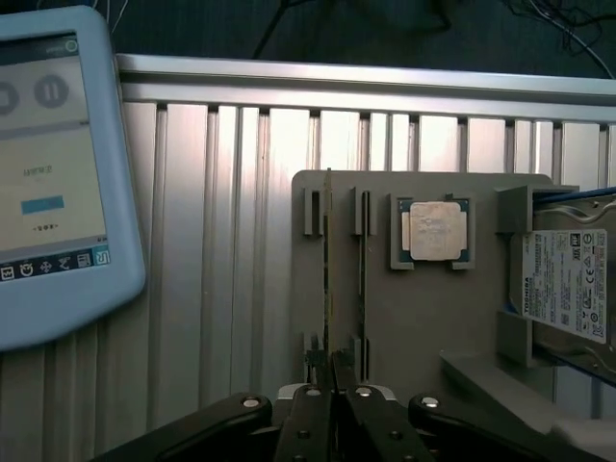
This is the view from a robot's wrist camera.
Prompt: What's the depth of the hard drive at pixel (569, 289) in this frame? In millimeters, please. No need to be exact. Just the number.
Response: 226

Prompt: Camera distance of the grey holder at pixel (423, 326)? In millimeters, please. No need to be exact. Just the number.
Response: 292

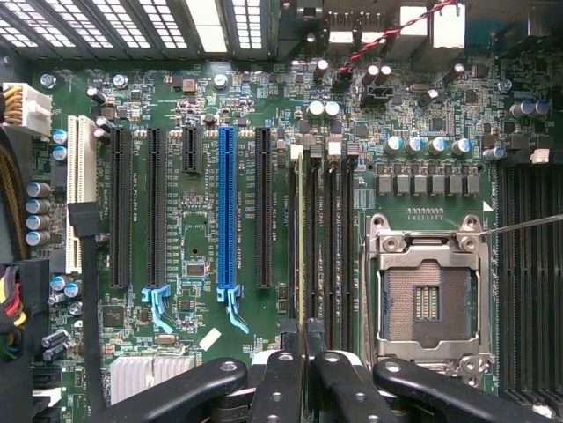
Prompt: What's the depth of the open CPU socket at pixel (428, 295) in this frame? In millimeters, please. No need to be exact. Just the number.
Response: 201

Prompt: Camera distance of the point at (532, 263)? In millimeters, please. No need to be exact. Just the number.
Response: 205

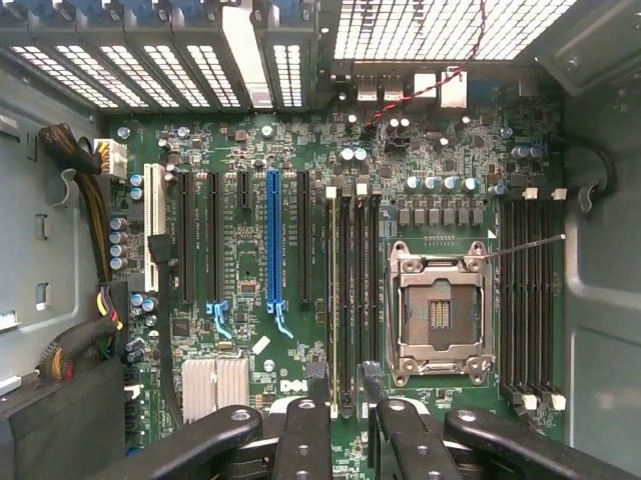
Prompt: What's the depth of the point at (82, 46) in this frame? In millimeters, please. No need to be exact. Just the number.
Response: 181

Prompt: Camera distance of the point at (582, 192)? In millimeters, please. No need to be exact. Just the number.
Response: 265

